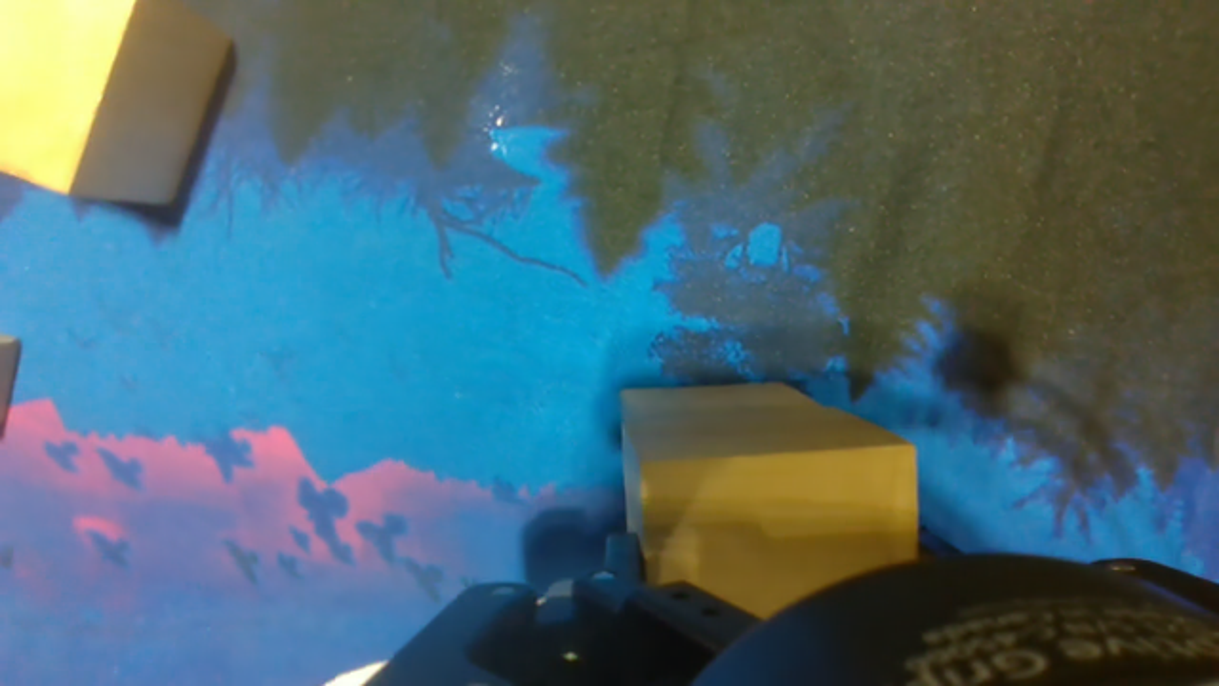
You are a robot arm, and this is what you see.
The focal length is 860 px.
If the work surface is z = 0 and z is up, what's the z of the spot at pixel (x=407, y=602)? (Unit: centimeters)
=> 0.0
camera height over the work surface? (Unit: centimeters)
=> 29.4
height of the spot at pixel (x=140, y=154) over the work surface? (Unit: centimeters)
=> 3.2
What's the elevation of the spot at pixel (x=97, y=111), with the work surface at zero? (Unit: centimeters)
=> 5.9
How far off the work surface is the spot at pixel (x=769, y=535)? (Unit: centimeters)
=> 11.7
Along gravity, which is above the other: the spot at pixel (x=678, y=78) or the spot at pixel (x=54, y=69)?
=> spot at pixel (x=54, y=69)
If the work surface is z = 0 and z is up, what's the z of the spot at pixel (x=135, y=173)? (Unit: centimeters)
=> 3.0
